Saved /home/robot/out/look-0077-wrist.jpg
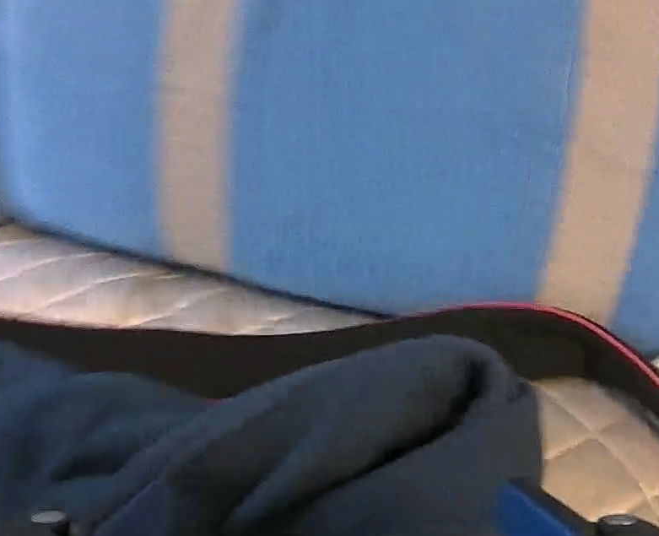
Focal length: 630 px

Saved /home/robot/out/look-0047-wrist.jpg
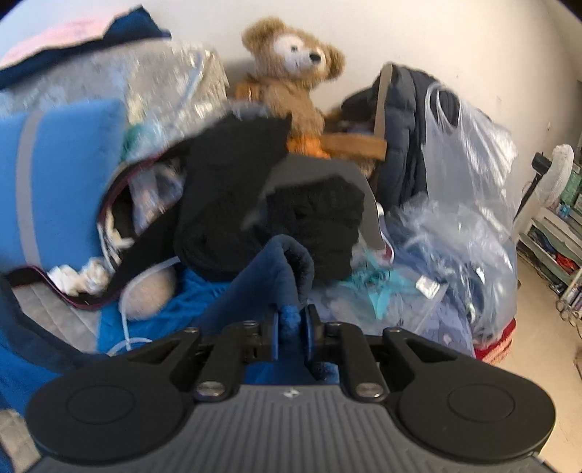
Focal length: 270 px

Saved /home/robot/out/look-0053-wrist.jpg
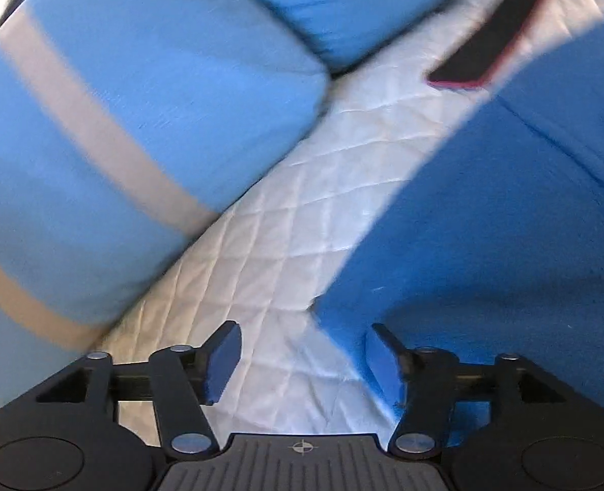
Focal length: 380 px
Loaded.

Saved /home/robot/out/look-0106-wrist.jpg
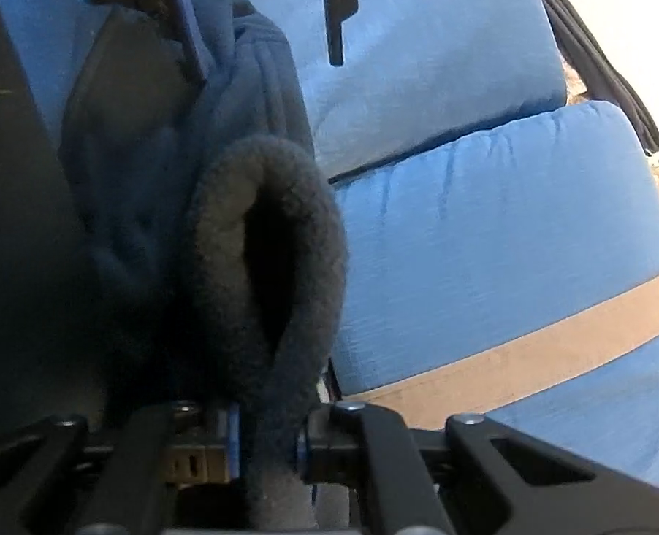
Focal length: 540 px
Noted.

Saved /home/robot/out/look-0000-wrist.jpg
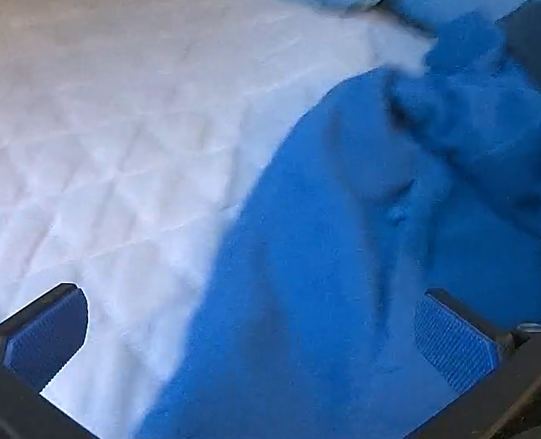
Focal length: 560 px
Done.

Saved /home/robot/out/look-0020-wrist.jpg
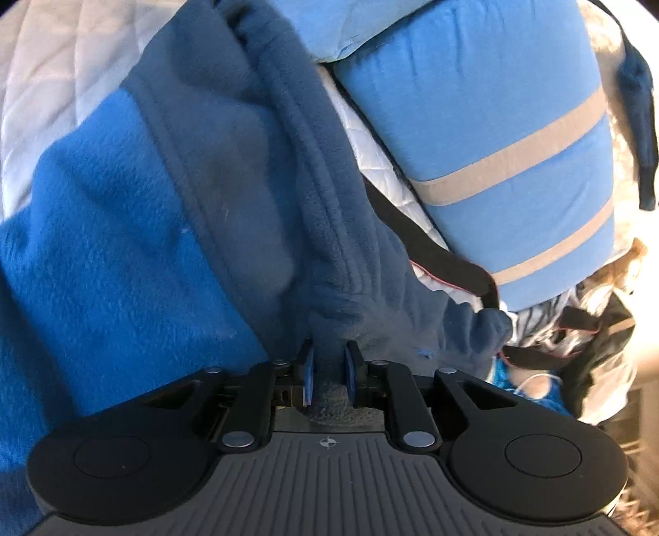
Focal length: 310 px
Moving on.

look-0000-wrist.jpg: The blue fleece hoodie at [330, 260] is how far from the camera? 27.1 cm from the camera.
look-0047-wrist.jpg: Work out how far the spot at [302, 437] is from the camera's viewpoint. The camera is 4.2 cm from the spot at [302, 437].
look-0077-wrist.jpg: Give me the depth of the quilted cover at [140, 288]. 39.7 cm.
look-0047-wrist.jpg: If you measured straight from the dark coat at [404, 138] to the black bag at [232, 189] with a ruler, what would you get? Just about 38.7 cm.
